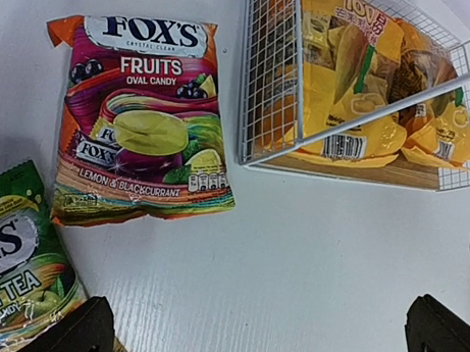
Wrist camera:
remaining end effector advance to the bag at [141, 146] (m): 0.13
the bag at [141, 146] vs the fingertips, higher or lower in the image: higher
